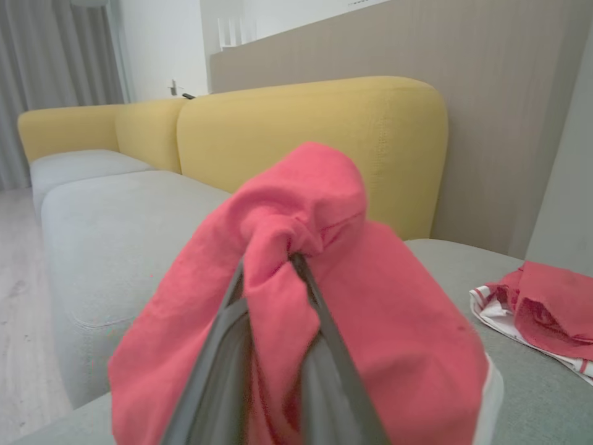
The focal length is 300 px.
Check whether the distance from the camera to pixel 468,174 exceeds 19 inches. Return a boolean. True
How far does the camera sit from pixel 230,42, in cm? 161.6 centimeters.
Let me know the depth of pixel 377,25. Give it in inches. 35.7 inches.
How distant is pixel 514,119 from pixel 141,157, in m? 1.822 meters.
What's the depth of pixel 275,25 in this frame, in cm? 143.2 centimeters.
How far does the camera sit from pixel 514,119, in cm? 72.0 centimeters.
